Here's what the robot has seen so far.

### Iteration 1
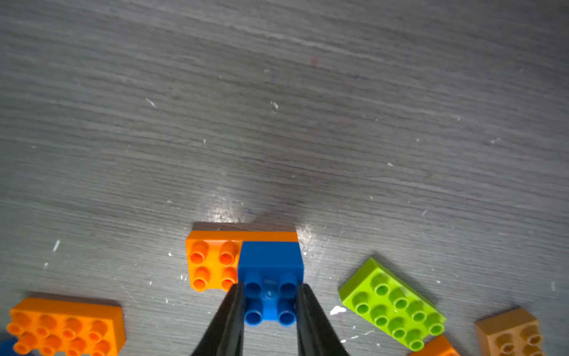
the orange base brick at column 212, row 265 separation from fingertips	4.1 cm
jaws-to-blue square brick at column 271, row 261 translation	0.3 cm left / 1.2 cm up / 0.7 cm forward

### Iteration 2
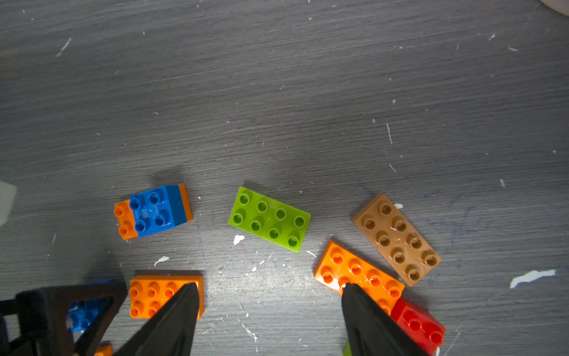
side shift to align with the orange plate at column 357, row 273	6.2 cm right

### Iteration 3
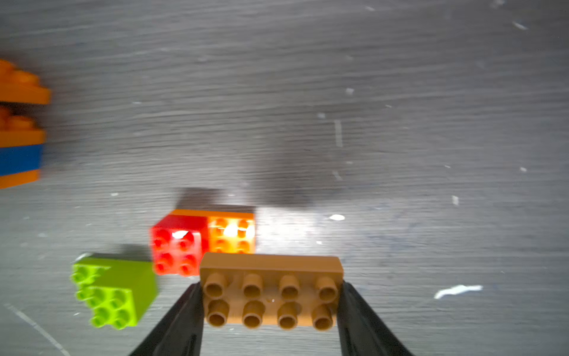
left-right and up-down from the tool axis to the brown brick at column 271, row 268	0.3 cm left / 1.8 cm up
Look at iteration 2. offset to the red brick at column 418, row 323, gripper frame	10.1 cm right / 6.2 cm down / 2.3 cm forward
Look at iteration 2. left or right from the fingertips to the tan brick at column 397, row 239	Right
